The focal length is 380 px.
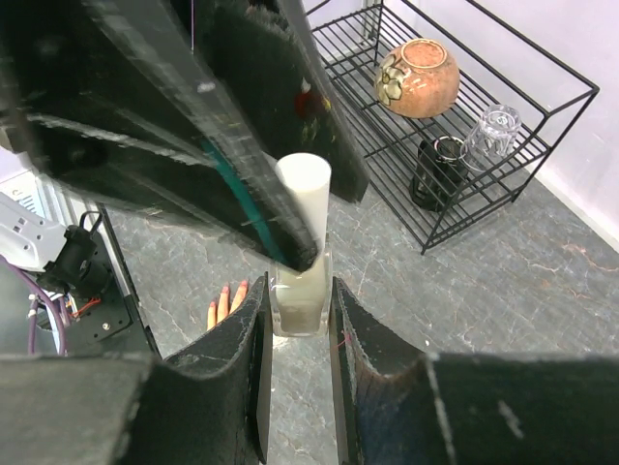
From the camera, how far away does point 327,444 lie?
50.3 cm

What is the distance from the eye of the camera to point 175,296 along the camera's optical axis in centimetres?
61.4

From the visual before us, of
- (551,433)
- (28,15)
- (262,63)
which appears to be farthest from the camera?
(262,63)

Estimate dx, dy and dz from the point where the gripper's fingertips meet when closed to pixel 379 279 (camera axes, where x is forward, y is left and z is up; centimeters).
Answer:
(45.7, -11.7, -5.3)

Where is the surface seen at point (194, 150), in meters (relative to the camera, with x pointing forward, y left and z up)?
(0.096, 0.029, 0.021)

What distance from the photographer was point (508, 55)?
25.45 inches

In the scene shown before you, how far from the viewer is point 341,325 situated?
120 millimetres

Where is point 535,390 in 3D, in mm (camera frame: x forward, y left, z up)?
(33, -20, -14)

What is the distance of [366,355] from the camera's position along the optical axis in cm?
8.4

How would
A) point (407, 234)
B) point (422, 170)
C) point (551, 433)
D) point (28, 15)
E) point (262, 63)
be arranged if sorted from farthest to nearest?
point (407, 234), point (422, 170), point (262, 63), point (28, 15), point (551, 433)

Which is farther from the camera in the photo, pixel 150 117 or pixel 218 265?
pixel 218 265

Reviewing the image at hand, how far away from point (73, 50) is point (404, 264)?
572mm

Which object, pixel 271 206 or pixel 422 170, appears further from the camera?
pixel 422 170

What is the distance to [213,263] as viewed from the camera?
63.7 centimetres

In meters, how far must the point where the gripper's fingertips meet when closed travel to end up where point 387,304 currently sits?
0.46

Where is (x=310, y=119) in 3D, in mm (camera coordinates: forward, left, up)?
(127, -1, 38)

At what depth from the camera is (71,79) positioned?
0.326 ft

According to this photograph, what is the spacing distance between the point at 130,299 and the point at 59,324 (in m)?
0.11

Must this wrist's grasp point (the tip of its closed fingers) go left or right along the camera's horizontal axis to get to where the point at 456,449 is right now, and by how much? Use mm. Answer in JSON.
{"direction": "right", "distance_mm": 18}

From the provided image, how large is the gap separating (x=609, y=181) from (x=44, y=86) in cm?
74.1

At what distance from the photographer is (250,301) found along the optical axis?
0.12m

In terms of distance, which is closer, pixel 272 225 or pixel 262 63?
pixel 272 225

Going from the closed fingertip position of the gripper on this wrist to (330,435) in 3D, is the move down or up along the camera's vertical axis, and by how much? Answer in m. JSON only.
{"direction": "down", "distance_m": 0.252}

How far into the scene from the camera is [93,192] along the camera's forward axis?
11.2 centimetres

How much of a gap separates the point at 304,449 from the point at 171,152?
0.51 metres

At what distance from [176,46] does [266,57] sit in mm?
44

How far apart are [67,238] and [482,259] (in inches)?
24.35
